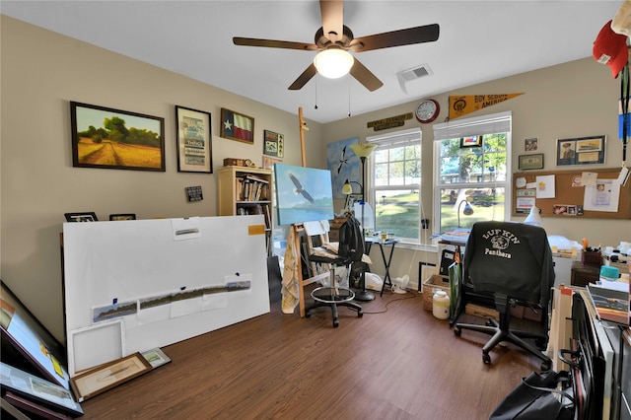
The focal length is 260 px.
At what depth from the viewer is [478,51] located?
7.44ft

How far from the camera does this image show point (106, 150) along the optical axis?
2.27m

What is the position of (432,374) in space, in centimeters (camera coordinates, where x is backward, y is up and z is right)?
(-177, -112, 80)

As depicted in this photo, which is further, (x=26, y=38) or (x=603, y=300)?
(x=26, y=38)

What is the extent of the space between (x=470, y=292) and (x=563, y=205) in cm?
120

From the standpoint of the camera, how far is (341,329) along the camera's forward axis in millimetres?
2385

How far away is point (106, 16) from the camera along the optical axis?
6.07 feet

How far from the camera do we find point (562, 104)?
8.11ft

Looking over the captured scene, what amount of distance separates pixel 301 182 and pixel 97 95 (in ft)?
6.35

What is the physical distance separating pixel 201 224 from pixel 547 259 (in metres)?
2.67

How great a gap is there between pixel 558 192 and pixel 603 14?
143 centimetres

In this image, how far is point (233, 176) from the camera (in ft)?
9.51

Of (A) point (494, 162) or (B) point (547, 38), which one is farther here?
(A) point (494, 162)

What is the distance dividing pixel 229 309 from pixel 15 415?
143 cm

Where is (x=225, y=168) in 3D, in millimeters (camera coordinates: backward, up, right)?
(-2957, 478, -1030)

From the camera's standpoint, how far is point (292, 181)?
2.65 metres

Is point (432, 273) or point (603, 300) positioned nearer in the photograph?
point (603, 300)

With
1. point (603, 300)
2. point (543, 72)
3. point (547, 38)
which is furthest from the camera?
point (543, 72)

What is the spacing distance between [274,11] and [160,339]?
8.64 ft

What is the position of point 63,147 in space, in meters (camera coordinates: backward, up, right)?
(-2.09, 0.51, -2.03)

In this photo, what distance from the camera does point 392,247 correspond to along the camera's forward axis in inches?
132

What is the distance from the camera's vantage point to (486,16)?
1834 mm

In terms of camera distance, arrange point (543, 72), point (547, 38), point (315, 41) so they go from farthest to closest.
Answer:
point (543, 72)
point (547, 38)
point (315, 41)
